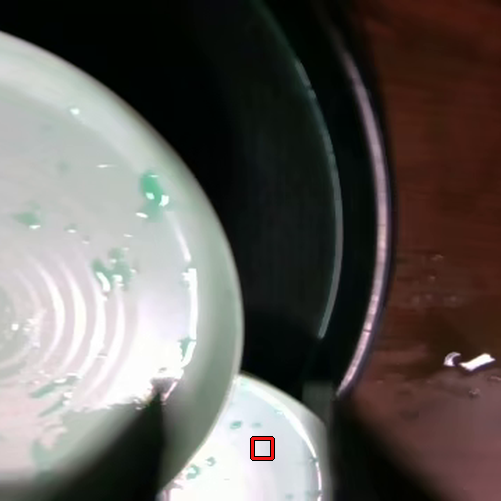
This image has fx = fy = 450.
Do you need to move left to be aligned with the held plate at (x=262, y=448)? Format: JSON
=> {"result": false}
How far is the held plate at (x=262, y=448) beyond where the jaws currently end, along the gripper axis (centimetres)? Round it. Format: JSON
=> {"result_cm": 9}
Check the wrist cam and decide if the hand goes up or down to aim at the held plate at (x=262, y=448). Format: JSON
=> {"result": "down"}
